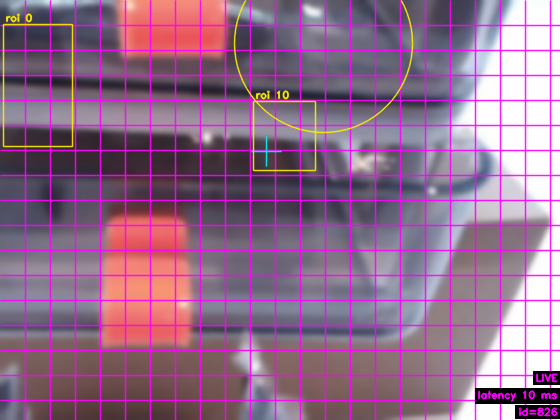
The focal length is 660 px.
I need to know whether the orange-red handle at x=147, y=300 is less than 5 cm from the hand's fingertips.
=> yes
